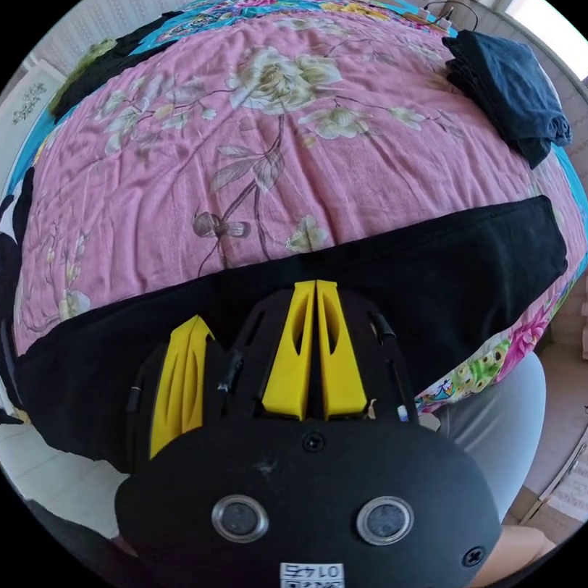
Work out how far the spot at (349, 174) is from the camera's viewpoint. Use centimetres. 15.7 cm
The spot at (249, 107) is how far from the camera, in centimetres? 17.2 cm
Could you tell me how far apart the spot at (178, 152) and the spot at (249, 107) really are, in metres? 0.096 m
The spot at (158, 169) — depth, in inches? 6.6 in
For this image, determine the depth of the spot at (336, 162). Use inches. 6.2 in
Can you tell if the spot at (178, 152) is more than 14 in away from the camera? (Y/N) N
